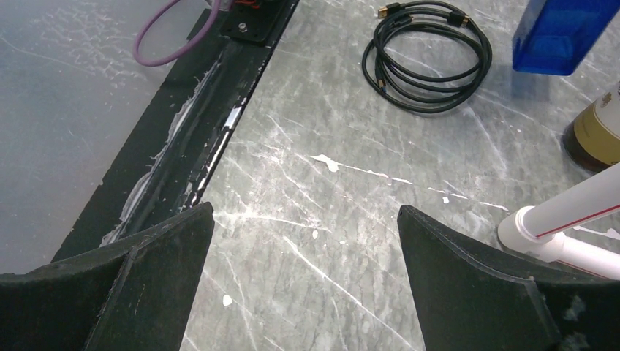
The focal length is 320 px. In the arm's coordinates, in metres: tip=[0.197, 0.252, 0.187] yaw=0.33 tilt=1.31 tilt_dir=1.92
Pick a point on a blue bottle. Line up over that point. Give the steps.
Blue bottle: pixel (562, 25)
Going straight down, the gripper lands at: (319, 270)
Gap right in the image ~ 0.237 m
Gap up in the image ~ 0.210 m
Image right, in the arm's axes = (cos(yaw), sin(yaw)) = (cos(0.33), sin(0.33)) = (0.946, 0.324)
Image up, in the arm's axes = (-sin(yaw), cos(yaw)) = (-0.324, 0.946)
Move = gap right * image right + gap up * image up = 0.237 * (0.946, 0.324) + 0.210 * (-0.324, 0.946) = (0.156, 0.275) m
New position = tip + move = (0.197, 0.252) + (0.156, 0.275) = (0.353, 0.527) m
Length of the move = sqrt(0.156**2 + 0.275**2) = 0.316 m
Lined up before the move (within 0.02 m)? 0.316 >= 0.02, so no
